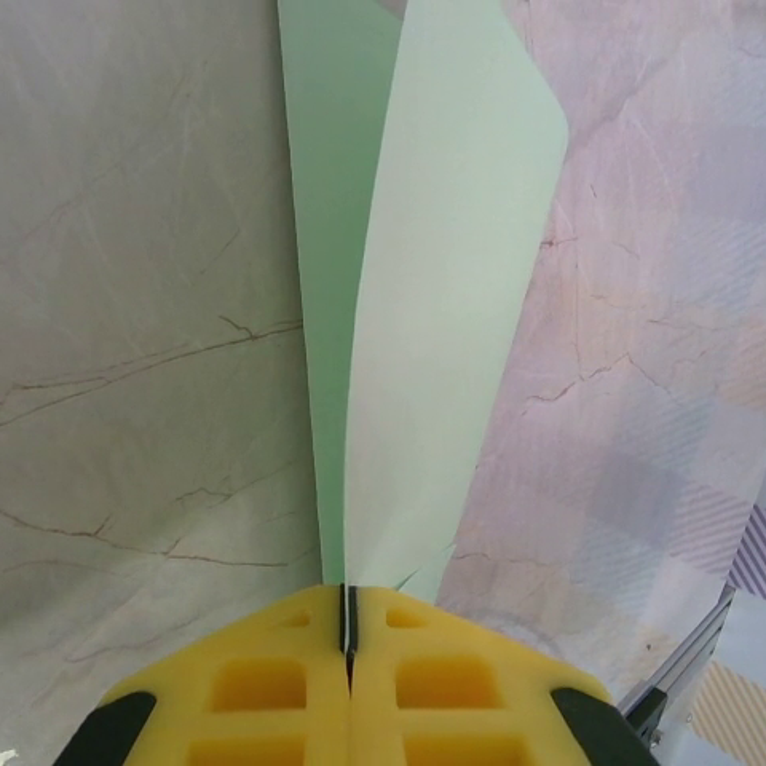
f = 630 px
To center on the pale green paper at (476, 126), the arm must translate right.
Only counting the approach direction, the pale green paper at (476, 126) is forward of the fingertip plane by seven centimetres.
